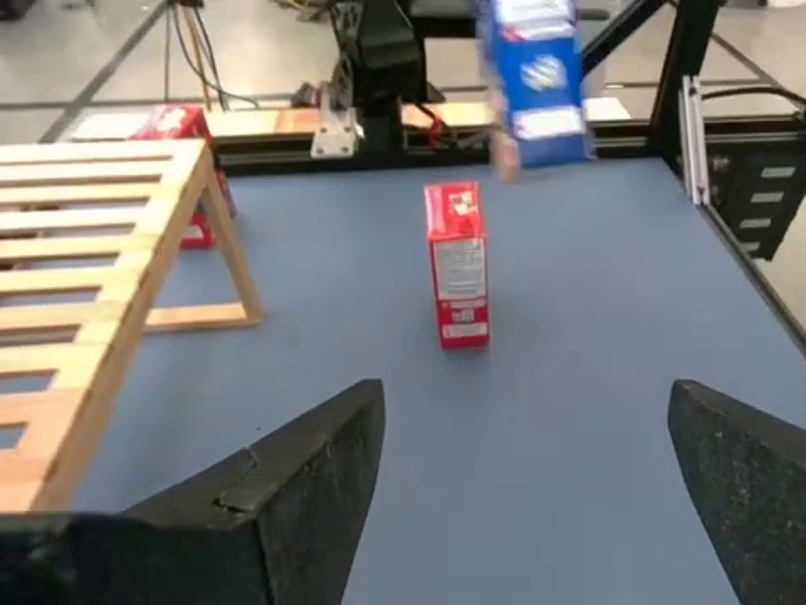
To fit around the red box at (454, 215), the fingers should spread 3.9cm.
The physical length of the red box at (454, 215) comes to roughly 13.3cm.
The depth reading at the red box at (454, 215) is 39.2cm.
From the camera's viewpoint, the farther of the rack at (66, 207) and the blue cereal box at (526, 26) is the rack.
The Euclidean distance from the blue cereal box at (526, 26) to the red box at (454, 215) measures 17.7cm.
